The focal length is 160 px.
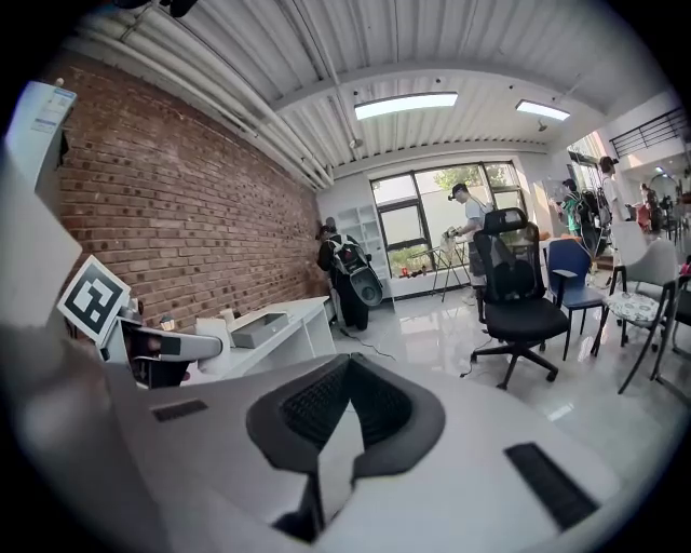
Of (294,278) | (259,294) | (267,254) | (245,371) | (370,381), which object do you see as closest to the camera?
(370,381)

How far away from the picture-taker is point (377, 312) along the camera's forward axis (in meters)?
2.717

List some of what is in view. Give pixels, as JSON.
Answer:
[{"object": "box", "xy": [260, 328]}]

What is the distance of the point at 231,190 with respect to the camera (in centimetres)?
114.5

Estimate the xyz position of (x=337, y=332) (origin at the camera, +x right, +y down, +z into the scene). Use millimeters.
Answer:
(-187, 824, 2289)

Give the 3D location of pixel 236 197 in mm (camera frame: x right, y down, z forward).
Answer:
(-1010, -698, 1205)

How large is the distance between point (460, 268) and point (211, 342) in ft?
11.255

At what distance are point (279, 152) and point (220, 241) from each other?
1.481 meters

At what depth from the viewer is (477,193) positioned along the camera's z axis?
274.7 centimetres

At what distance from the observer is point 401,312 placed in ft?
8.103

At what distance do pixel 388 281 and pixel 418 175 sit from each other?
2.353 m

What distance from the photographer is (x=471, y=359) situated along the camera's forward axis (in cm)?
104.5

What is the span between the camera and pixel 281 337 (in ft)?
2.219

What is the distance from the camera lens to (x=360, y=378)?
0.294ft

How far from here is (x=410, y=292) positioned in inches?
117.28

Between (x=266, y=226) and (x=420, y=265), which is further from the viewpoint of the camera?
(x=420, y=265)

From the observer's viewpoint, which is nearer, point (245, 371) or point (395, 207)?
point (245, 371)

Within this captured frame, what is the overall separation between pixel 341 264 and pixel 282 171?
1.619 metres
